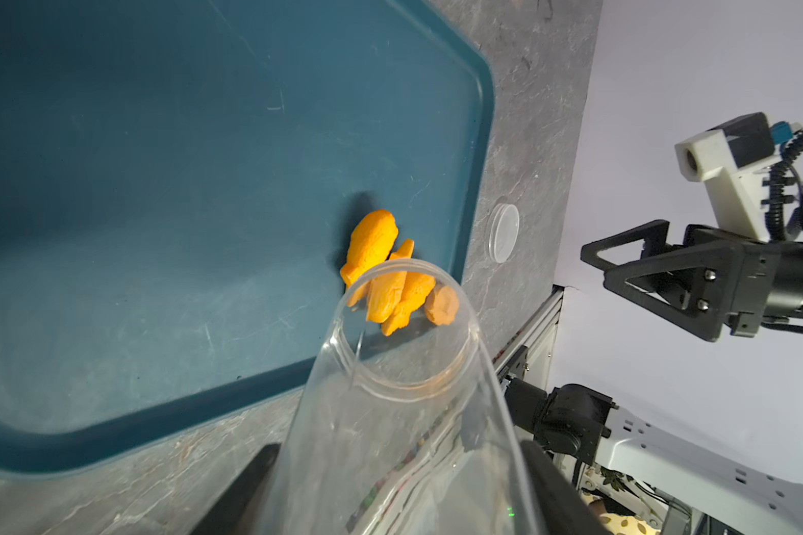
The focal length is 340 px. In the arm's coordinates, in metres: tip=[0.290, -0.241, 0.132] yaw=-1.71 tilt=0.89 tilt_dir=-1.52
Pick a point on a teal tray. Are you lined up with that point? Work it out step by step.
Teal tray: at (135, 153)
Spot straight below the gripper: (211, 335)
Offset right in the picture ≈ -0.015 m
Offset up in the picture ≈ 0.077 m
Picture right, in the arm's axes = (cos(yaw), sin(yaw)) = (cos(-1.71), sin(-1.71)) = (-0.139, -0.990)
Picture up, in the arm's axes = (-sin(yaw), cos(yaw)) = (0.990, -0.139)
Move = offset right × picture right + offset up × picture up = -0.015 × (-0.139, -0.990) + 0.077 × (0.990, -0.139) = (0.078, 0.004) m
New position = tip + move = (0.290, -0.241) + (0.078, 0.004) = (0.368, -0.237) m
Length of the move = √(0.078² + 0.004²) = 0.078 m
Lined up (within 0.02 m)? 0.078 ≥ 0.02, so no
